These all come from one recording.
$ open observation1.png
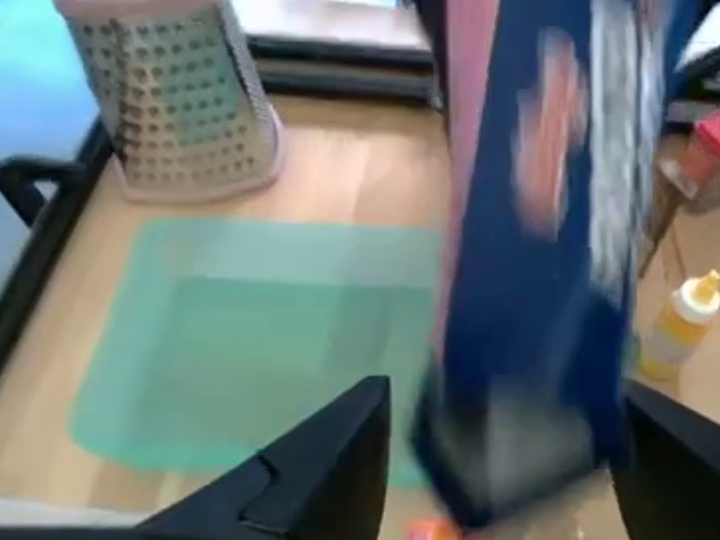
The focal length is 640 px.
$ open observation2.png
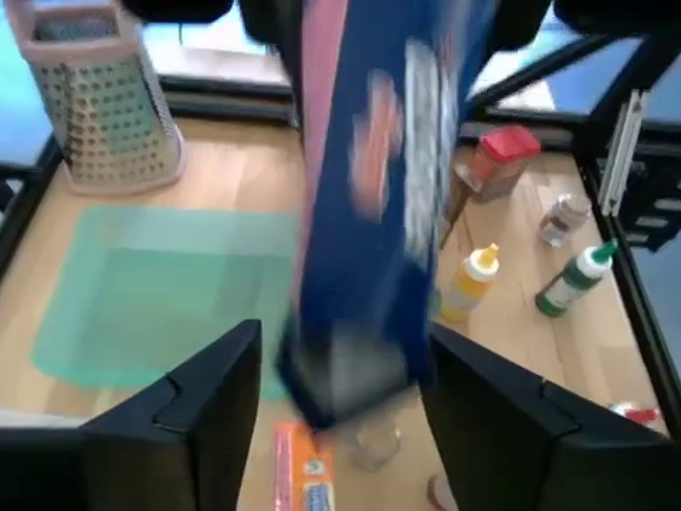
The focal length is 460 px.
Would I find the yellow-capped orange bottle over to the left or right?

right

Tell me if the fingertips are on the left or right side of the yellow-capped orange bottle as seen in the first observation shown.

left

